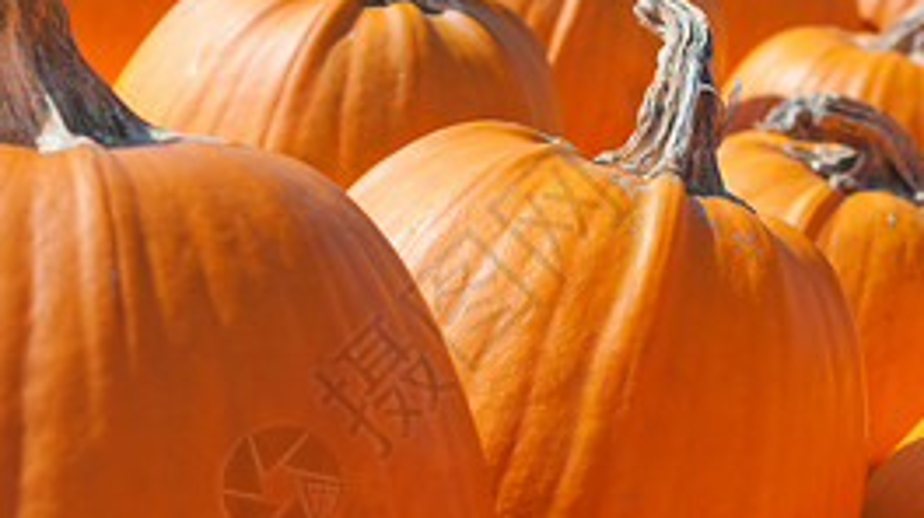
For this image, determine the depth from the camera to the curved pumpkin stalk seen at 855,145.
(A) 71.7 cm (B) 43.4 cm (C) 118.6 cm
C
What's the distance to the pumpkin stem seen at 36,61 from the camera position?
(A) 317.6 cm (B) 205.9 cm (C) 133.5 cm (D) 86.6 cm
D
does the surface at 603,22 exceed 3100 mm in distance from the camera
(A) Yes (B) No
B
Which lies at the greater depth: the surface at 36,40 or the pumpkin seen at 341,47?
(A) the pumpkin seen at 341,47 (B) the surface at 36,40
A
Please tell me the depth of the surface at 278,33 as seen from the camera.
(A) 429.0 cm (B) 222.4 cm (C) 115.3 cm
C
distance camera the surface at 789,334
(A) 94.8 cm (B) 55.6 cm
A
